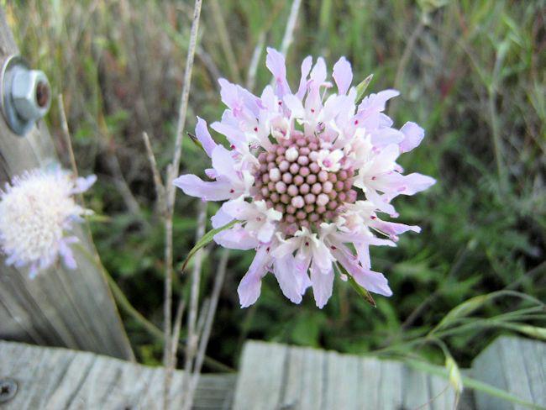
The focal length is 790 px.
<question>Width across the pink scabious flower located at (307, 180), please.
1: 1.6 inches
2: 1.1 inches</question>
<answer>1</answer>
<question>Width across the pincushion flower center located at (303, 181), please. (in inches)</question>
<answer>0.6 inches</answer>
<question>Taking depth into account, what's the distance between the pincushion flower center located at (303, 181) and the pale pink petal located at (254, 278) in inches?</question>
<answer>0.7 inches</answer>
<question>The pink scabious flower located at (307, 180) — depth?
1: 5.1 inches
2: 8.4 inches</question>
<answer>1</answer>
